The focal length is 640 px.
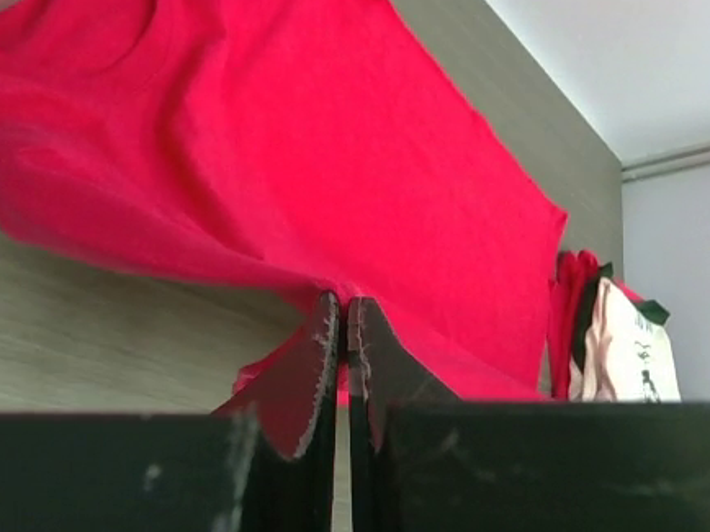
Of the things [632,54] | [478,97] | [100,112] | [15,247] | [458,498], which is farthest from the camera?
[632,54]

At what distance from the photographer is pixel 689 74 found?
832 millimetres

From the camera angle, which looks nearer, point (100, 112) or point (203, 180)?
point (100, 112)

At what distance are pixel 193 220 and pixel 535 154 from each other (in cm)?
51.8

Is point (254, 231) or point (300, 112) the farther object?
point (300, 112)

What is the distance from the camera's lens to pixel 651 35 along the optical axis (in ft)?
2.545

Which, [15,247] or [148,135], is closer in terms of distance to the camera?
[15,247]

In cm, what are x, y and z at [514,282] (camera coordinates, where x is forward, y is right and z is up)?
(68.4, 17.0, -1.7)

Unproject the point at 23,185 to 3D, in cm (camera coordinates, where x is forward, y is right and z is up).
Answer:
(27.6, -14.3, 3.5)

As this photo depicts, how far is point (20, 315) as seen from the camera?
31.6cm

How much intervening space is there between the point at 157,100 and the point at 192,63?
0.037 metres

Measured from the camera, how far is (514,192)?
715 mm

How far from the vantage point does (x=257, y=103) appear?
17.51 inches

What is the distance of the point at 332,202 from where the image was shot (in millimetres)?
491

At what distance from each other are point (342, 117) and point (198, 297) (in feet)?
0.658

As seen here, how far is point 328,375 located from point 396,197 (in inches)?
18.26

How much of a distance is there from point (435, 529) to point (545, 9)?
2.723ft

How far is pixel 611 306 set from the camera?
28.18 inches

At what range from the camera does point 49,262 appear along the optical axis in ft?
1.082

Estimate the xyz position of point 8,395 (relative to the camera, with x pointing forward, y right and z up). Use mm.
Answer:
(308, -164, -61)

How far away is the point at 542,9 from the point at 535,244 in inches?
11.43

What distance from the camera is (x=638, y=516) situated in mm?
31

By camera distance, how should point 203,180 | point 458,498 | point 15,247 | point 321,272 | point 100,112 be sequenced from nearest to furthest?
point 458,498, point 15,247, point 100,112, point 203,180, point 321,272
